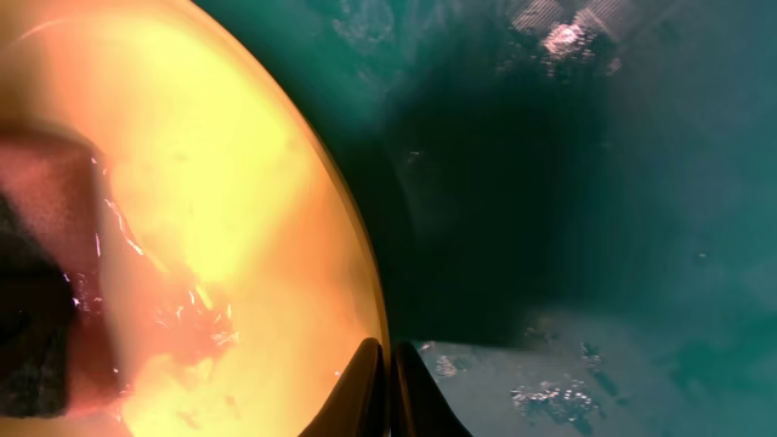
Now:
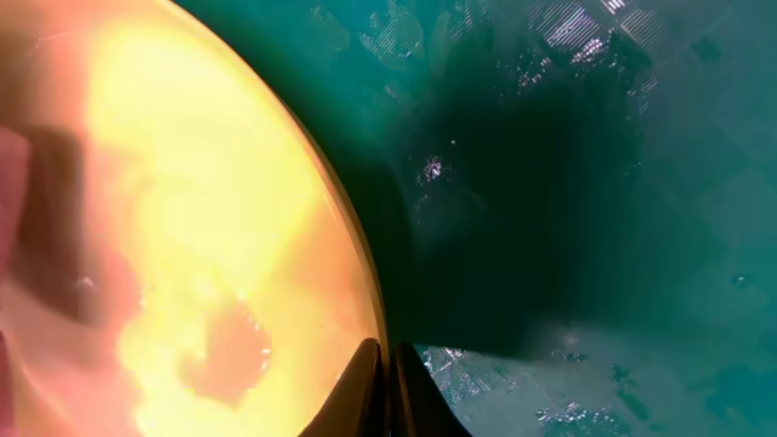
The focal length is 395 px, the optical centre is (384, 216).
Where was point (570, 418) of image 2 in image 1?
[543, 396]
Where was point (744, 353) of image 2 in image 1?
[706, 328]
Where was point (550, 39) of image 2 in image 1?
[517, 22]
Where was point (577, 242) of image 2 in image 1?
[547, 223]
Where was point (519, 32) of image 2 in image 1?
[487, 16]
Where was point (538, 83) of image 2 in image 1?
[508, 67]
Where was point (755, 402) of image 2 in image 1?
[716, 374]
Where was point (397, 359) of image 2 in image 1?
on the gripper
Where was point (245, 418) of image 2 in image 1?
[228, 405]
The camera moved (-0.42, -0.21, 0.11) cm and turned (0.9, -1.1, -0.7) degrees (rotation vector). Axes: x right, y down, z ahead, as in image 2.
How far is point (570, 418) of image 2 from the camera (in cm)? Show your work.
In image 1: (543, 396)
Lens distortion: small
With the camera's turn undone = (543, 396) rotated by (-0.9, 1.1, 0.7) degrees = (551, 407)
Parallax in x = 551 - 570 = -19 px
Pixels from centre = 551 - 384 = 167 px
Depth = (focal length * move right - pixels from centre * move ahead) / parallax = (395 * (-0.42) - 167 * 0.11) / (-19) = (-165.9 - 18.37) / (-19) = -184.27 / (-19) = 9.7 cm
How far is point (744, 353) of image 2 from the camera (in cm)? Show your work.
In image 1: (706, 328)
Lens distortion: small
With the camera's turn undone = (706, 328) rotated by (-0.9, 1.1, 0.7) degrees = (719, 341)
Parallax in x = 719 - 744 = -25 px
Pixels from centre = 719 - 384 = 335 px
Depth = (focal length * move right - pixels from centre * move ahead) / parallax = (395 * (-0.42) - 335 * 0.11) / (-25) = (-165.9 - 36.85) / (-25) = -202.75 / (-25) = 8.1 cm
